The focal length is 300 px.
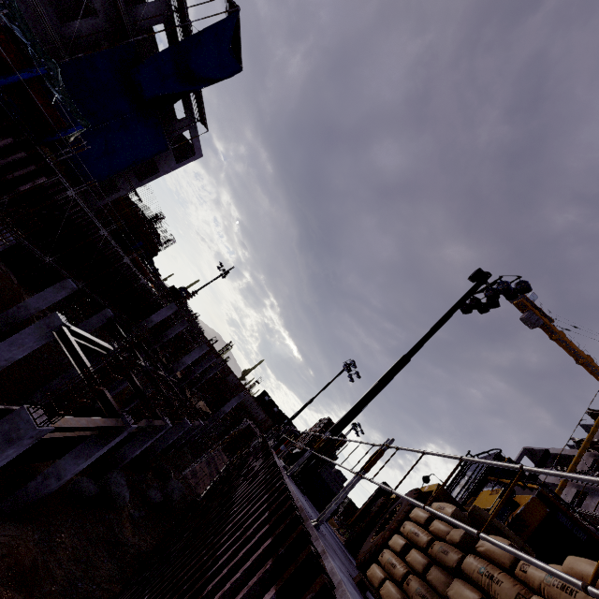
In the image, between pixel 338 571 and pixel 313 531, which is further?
pixel 313 531

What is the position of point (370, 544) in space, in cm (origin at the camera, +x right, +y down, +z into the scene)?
(135, 469, 574)

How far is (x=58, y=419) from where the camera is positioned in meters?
6.66

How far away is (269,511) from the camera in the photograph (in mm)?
4043

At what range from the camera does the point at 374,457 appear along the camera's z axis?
12.6 feet

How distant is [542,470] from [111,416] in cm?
1285

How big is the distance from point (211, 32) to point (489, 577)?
93.8ft

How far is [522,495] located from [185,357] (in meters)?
25.3

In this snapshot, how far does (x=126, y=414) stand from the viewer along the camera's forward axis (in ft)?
36.2

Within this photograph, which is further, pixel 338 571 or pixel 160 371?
pixel 160 371

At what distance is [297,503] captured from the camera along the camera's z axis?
4.48 meters

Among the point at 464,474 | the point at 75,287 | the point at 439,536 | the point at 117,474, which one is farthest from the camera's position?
the point at 75,287

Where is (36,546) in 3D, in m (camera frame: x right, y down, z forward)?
(-7.72, 7.23, 8.78)

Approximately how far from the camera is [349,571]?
3807 mm

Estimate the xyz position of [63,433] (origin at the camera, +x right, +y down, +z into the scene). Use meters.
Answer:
(-6.15, 3.50, 7.80)

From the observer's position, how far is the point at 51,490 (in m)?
9.95

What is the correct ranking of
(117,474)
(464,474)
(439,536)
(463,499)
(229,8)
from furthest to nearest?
(229,8), (117,474), (464,474), (463,499), (439,536)

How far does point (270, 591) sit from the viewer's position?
2195mm

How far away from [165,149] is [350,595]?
98.3ft

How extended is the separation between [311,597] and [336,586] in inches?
22.6

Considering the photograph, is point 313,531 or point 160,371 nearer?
point 313,531

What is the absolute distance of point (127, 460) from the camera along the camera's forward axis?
14.6 meters

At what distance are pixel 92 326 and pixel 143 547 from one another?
1509cm
